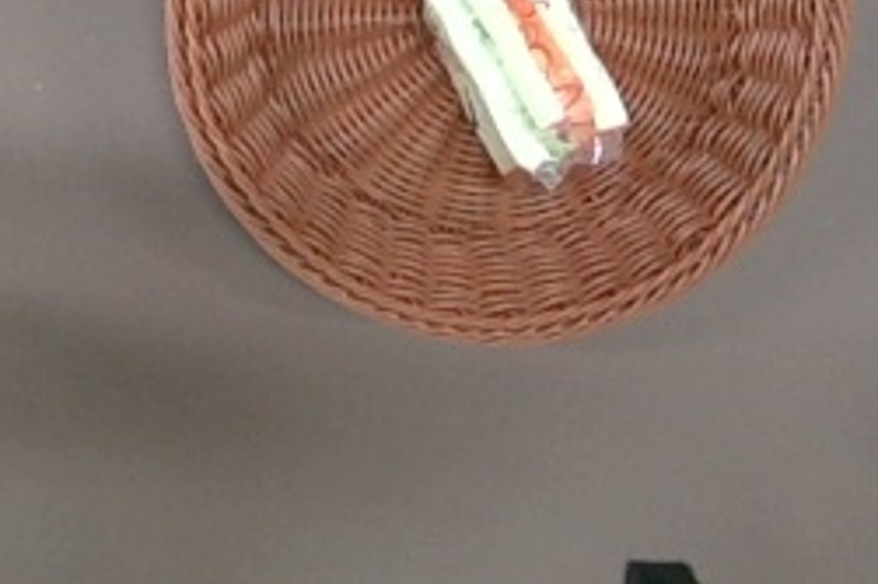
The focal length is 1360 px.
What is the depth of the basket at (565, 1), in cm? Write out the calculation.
Physical size ≈ 28.9 cm
Edges: (169, 1), (848, 1)
Size in the image = 848 - 169 = 679 px
Depth = focal length · physical size / size in the image = 1360 · 28.9 / 679 = 57.9 cm
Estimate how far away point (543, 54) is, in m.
0.535
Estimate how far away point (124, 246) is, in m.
0.667
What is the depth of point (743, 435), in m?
0.675
